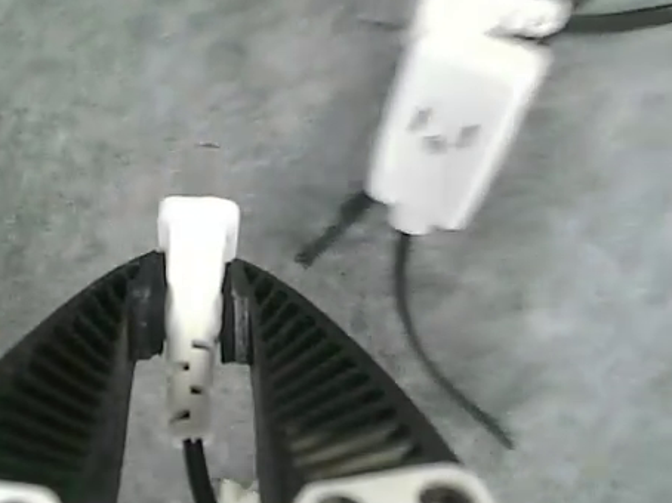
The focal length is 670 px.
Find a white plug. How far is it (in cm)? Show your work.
Location: (197, 228)
Edges: (199, 197), (199, 438)
Size in the image = 438 − 197 = 241 px
True size ≈ 4.7 cm
Depth = focal length × true size / size in the image = 670 × 4.7 / 241 = 13.1 cm
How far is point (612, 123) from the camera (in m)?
0.202
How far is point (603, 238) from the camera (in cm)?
22.1
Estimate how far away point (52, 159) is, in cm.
19.6
